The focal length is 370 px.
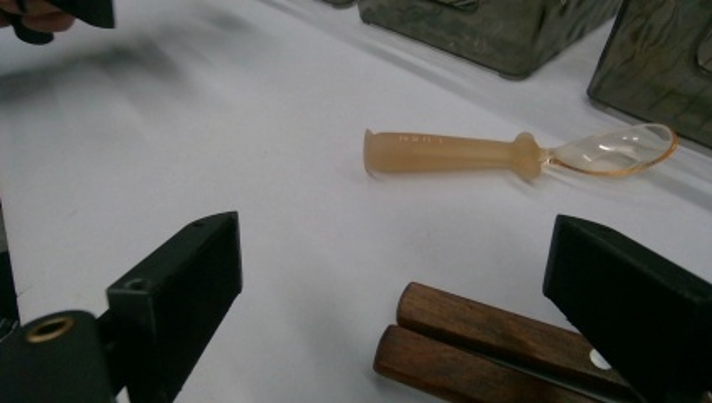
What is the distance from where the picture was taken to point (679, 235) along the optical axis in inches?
5.35

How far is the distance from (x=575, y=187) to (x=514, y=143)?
0.032 metres

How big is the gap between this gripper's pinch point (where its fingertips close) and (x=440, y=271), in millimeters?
43

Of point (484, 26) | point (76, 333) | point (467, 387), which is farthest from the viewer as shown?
point (484, 26)

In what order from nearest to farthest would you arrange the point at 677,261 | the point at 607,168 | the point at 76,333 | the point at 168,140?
the point at 76,333, the point at 677,261, the point at 607,168, the point at 168,140

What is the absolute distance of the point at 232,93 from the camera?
25.1 centimetres

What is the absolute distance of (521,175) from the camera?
16.4cm

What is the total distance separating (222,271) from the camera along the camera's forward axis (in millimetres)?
81

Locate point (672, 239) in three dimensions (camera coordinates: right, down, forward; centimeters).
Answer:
(11.9, 1.4, 13.6)

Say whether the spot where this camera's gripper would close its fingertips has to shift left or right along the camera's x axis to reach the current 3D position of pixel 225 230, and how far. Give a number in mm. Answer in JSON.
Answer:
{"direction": "left", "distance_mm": 38}

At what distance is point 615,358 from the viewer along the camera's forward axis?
7.2 centimetres

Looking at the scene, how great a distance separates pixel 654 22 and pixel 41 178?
0.327 meters

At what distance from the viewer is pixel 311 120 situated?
216 mm

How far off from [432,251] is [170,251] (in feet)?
0.336

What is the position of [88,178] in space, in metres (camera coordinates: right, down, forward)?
(-0.157, -0.013, 0.213)

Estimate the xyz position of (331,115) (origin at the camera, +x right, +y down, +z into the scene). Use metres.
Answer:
(-0.014, -0.051, 0.216)

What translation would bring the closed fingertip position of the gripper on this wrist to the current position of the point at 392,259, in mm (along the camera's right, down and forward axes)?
(6, 17, 35)

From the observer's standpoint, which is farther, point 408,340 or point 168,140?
point 168,140

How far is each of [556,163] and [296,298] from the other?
0.128m

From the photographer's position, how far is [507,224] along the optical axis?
15.0 centimetres

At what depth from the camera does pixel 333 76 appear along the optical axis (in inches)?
9.64

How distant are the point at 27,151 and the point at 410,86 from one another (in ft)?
0.842

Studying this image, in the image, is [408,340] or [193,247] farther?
[408,340]

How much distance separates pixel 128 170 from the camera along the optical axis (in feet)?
0.695

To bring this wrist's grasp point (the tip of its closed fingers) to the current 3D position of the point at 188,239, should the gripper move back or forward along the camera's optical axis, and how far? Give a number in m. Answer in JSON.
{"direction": "back", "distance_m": 0.037}

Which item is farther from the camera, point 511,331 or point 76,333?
point 511,331
